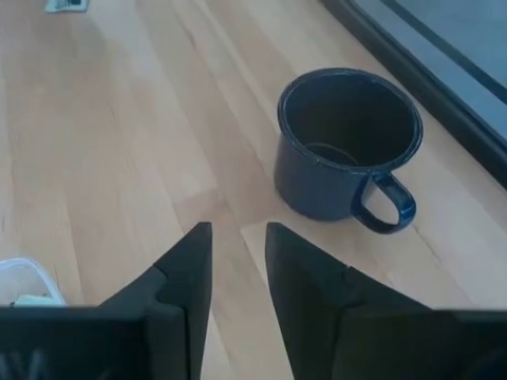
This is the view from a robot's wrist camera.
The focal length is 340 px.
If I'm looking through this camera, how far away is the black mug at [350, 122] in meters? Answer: 0.304 m.
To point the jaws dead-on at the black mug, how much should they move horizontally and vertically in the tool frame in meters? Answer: Right 0.116 m, then up 0.005 m.
